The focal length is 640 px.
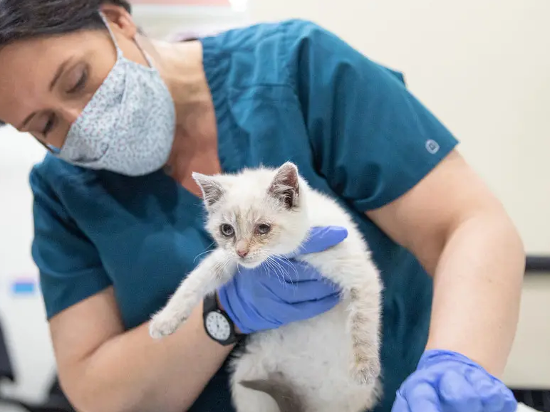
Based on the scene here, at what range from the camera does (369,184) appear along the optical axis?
1.11 meters

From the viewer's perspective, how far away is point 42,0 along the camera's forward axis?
3.54 feet

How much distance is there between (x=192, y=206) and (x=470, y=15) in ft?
3.57

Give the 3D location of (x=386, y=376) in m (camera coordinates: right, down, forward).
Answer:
(0.20, 0.31, 1.16)

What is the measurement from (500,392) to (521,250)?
1.08ft

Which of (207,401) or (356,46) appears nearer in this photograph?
(207,401)

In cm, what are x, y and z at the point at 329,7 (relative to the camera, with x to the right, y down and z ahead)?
(16, -60, 193)

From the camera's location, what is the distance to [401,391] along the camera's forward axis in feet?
2.79

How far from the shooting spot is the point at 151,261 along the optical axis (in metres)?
1.18

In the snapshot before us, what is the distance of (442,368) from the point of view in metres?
0.83

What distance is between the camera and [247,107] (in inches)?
46.1

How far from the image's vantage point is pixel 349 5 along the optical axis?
74.6 inches

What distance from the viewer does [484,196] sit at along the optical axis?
1.08 metres

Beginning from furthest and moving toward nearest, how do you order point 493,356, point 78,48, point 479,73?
point 479,73 > point 78,48 > point 493,356

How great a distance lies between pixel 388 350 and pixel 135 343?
0.45 m

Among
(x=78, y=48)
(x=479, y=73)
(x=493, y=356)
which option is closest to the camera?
(x=493, y=356)

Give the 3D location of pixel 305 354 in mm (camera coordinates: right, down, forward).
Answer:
(48, 234, 1022)

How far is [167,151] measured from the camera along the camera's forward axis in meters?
1.21

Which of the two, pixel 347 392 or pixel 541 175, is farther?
pixel 541 175

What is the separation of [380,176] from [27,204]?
17.6ft

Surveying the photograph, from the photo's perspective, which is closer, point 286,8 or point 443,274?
point 443,274

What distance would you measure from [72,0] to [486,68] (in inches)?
47.7

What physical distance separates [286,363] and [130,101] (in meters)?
0.52
